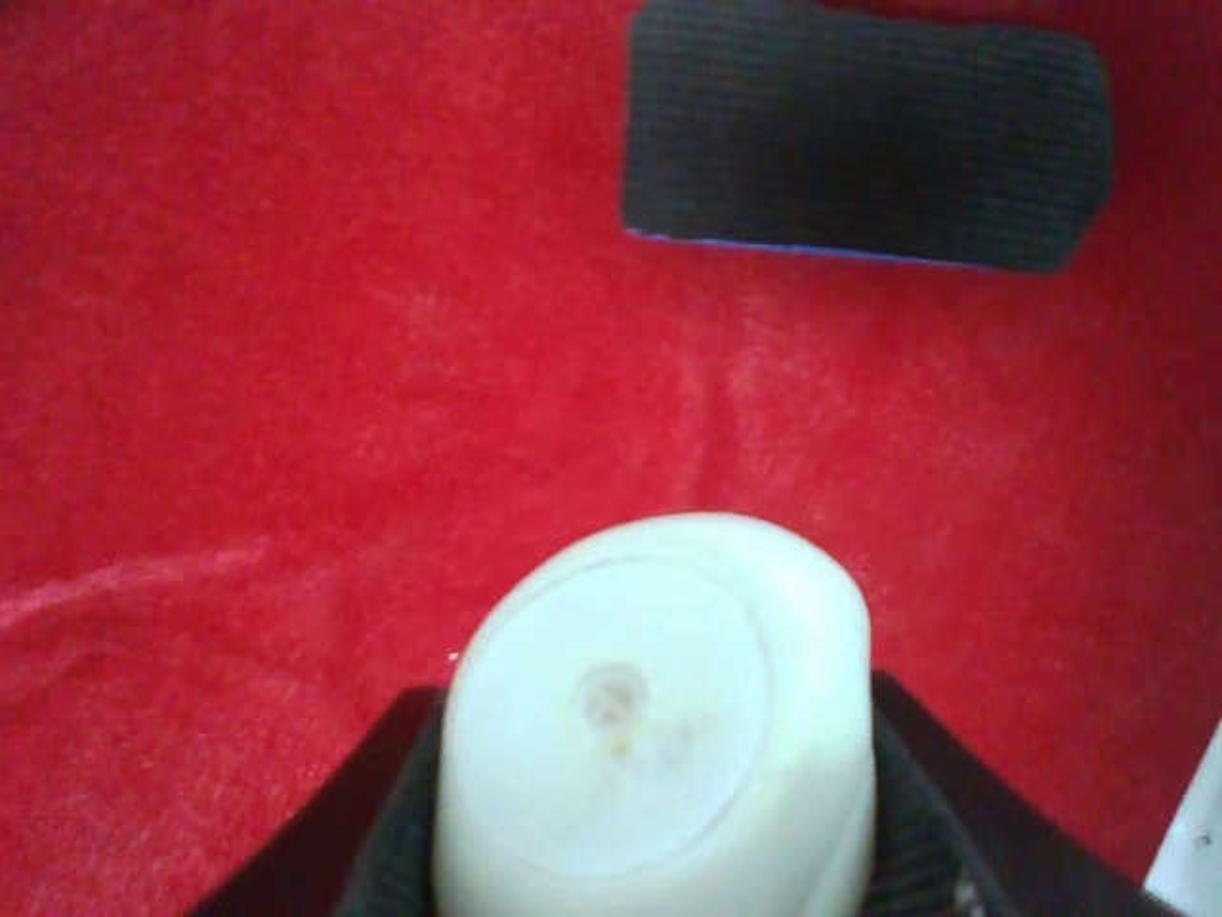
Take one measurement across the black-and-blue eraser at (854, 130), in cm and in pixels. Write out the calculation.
Actual size ≈ 12.0 cm
Endpoints: (628, 110), (1113, 154)
Size in pixels = √((1113 - 628)² + (154 - 110)²) = 487 px
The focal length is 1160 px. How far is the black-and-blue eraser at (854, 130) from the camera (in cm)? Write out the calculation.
Depth = focal length · actual size / size in pixels = 1160 · 12.0 / 487 = 28.6 cm
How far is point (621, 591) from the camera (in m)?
0.109
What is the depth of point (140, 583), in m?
0.295
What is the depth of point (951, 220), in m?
0.278
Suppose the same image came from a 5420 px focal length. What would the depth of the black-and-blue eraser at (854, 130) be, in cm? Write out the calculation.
Depth = focal length · actual size / size in pixels = 5420 · 12.0 / 487 = 133.6 cm
